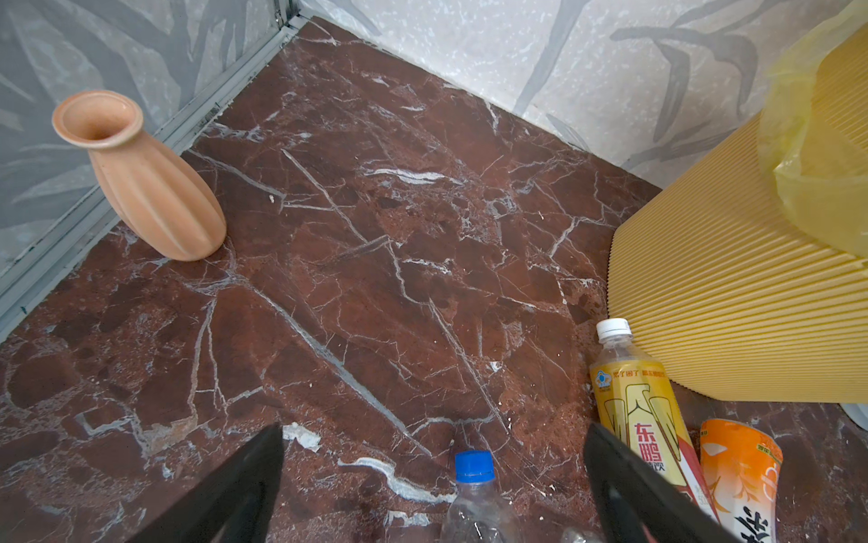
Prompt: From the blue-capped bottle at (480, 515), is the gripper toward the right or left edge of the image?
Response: left

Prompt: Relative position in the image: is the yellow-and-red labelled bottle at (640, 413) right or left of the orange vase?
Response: right

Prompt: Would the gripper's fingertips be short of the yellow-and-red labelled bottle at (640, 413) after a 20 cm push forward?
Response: no

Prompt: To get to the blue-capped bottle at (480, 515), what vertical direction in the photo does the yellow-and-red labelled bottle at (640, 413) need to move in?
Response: down

